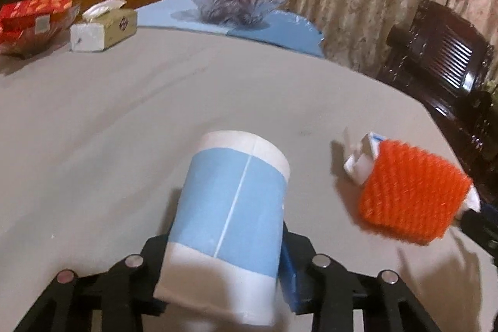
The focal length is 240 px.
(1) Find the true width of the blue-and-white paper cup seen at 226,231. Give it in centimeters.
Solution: 4.1cm
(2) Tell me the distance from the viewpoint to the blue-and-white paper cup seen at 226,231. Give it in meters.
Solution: 0.076m
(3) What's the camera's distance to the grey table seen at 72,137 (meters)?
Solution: 0.194m
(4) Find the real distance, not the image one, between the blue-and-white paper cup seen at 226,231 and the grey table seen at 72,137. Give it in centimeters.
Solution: 19.6cm
